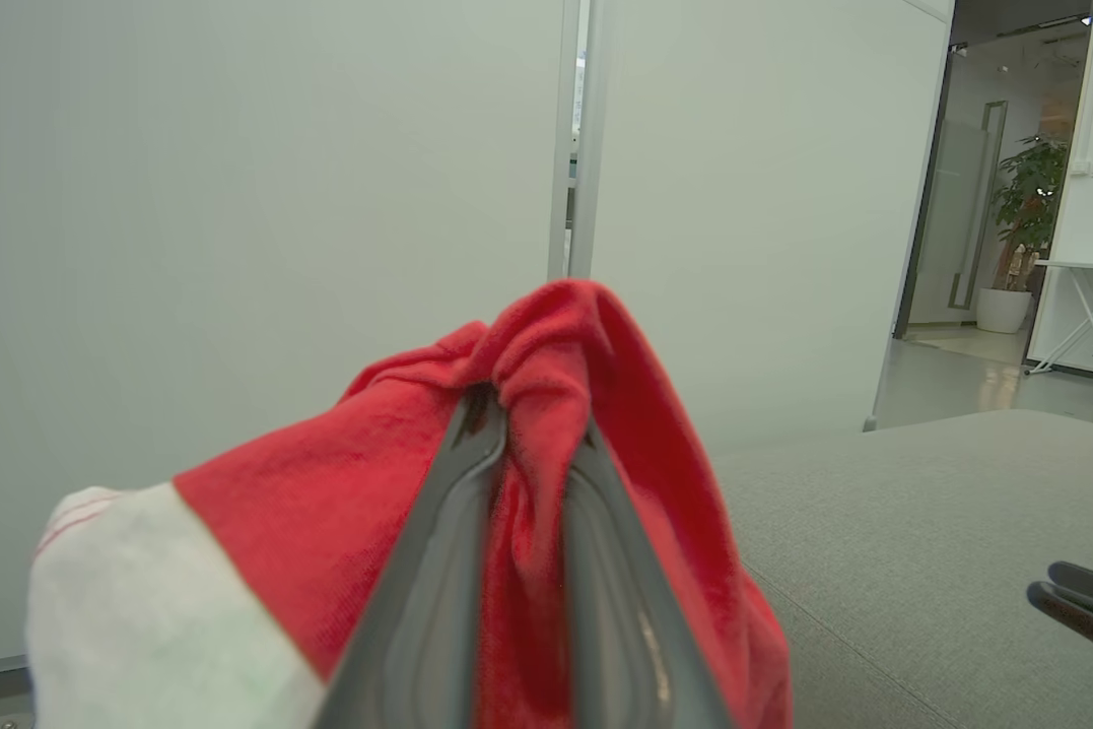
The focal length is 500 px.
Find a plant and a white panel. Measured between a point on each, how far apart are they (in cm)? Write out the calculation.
Plant: pixel (1024, 220), depth ≈ 403.6 cm
White panel: pixel (222, 310), depth ≈ 64.0 cm
Gap across the image ≈ 491.6 cm
Depth gap = 403.6 - 64.0 = 339.6 cm
Distance = sqrt(gap across the image^2 + depth gap^2) = sqrt(491.6^2 + 339.6^2) = 597.5 cm
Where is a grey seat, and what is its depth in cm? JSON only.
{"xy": [921, 537], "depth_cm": 50.8}
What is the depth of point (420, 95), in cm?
68.4
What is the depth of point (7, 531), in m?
0.588
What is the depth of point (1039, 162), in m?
3.911
